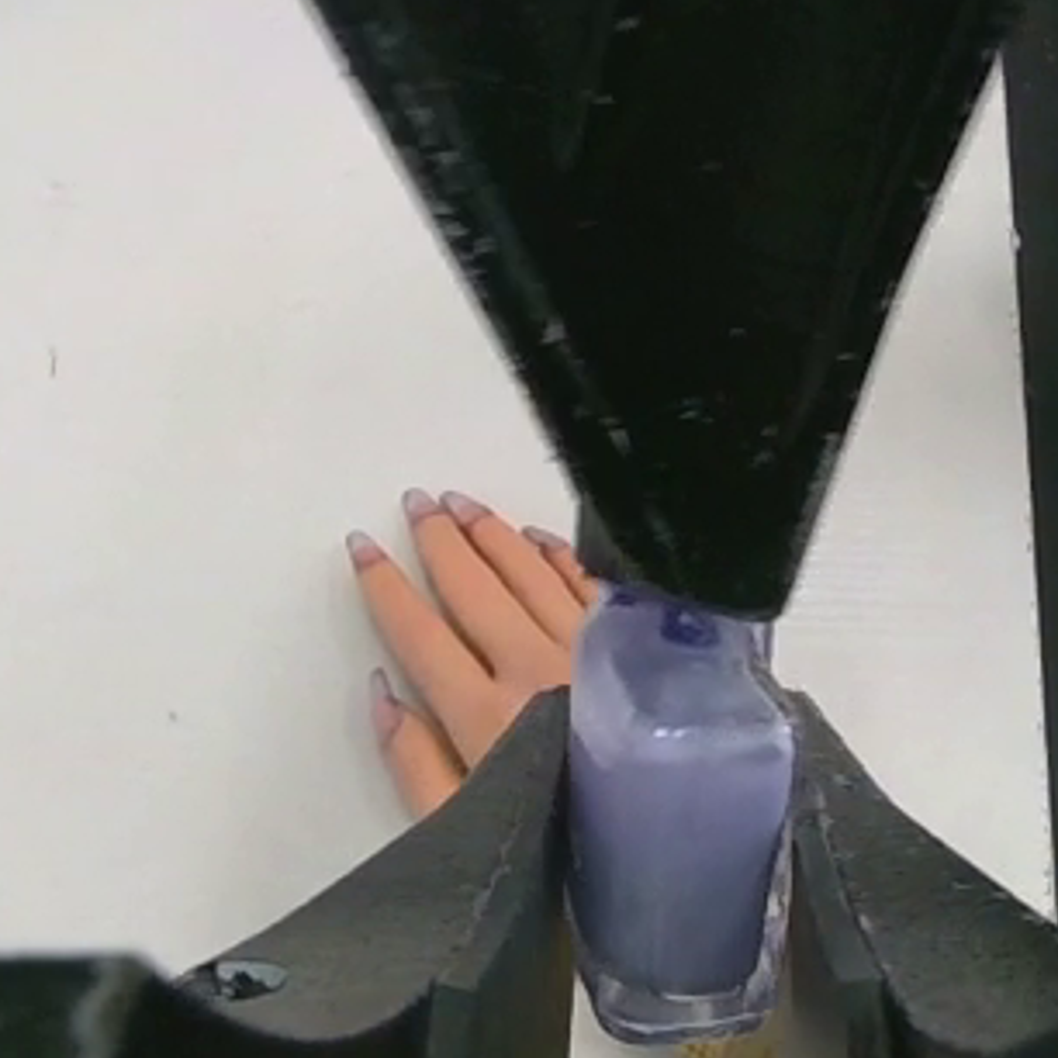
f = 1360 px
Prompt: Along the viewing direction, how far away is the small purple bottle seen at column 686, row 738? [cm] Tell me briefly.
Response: 10.3 centimeters.

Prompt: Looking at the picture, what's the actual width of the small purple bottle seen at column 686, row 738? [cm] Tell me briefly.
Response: Something like 1.7 centimeters.

